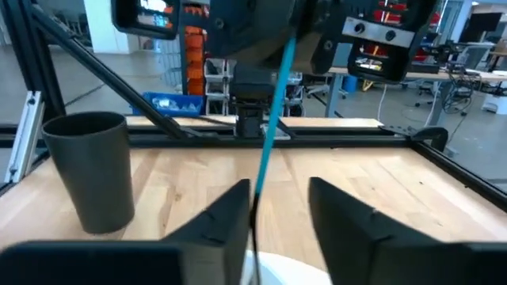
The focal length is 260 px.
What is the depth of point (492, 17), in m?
3.73
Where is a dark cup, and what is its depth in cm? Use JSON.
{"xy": [96, 165], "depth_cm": 25.5}
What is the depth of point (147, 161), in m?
0.45
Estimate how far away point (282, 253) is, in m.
0.29
